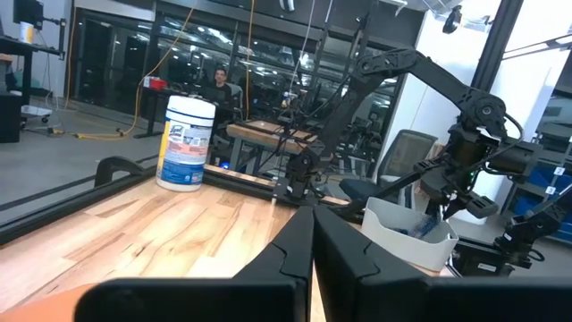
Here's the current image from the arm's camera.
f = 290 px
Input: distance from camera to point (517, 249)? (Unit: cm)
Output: roughly 76.4 cm
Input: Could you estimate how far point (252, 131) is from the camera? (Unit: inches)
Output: roughly 81.6 in
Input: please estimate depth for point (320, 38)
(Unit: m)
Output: roughly 4.713 m
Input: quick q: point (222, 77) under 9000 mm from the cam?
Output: yes
